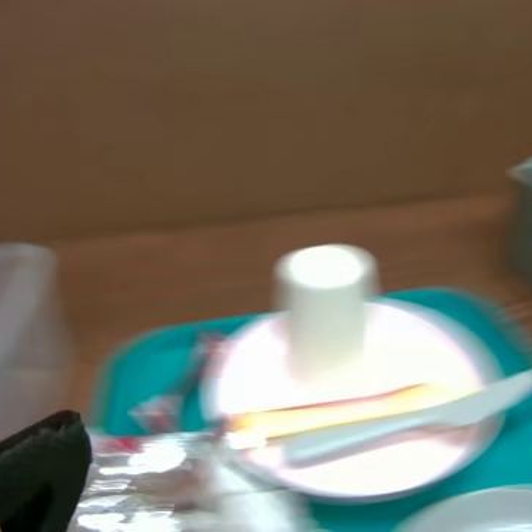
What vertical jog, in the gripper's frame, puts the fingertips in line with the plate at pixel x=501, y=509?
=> down: 5.8 in
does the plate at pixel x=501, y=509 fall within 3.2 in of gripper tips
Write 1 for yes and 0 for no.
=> 0
